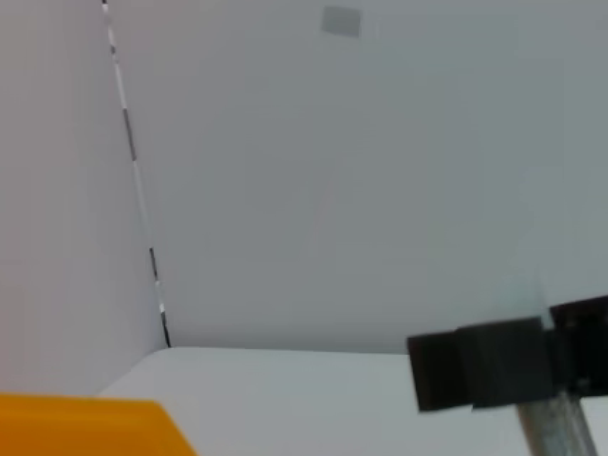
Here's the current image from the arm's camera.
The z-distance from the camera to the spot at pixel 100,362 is 0.71m.
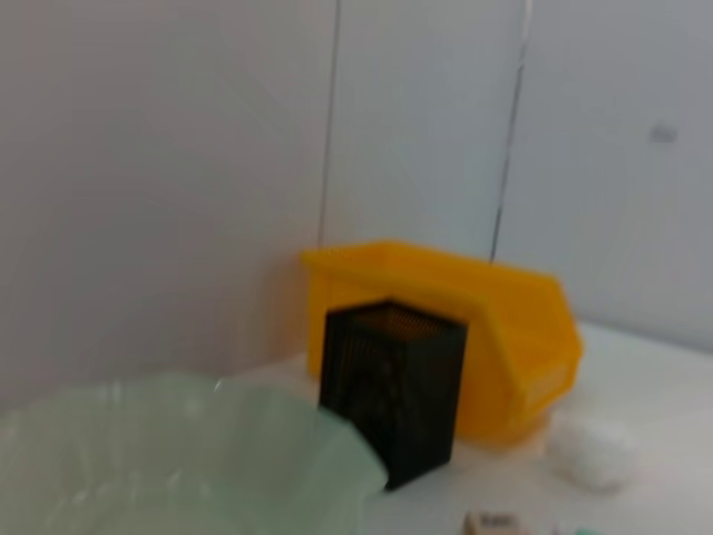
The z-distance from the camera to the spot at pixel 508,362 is 0.49m.
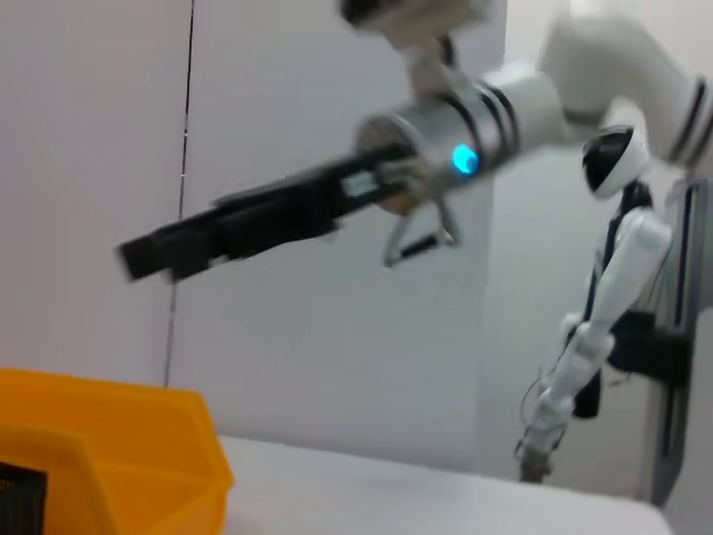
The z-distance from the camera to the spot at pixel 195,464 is 0.50m.
